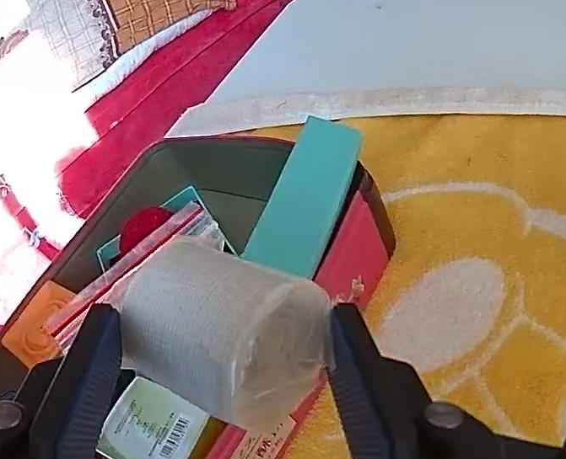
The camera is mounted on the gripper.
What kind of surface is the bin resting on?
A yellow and white patterned cloth
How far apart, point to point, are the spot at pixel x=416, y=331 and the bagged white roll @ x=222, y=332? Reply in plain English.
My estimate is 173 mm.
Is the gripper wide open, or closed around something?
Closed around something
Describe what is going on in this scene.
A dark gripper is holding a white roll in clear wrapping above an open bin. The bin holds several things, including a teal box, an orange item, something round and red, and a pale green box with a barcode. Around it are a yellow and white patterned cloth, a plain pale surface and some red fabric.
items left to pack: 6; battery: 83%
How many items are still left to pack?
There are 6 items left to pack.
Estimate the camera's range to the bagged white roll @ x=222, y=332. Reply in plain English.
About 102 mm from the camera.
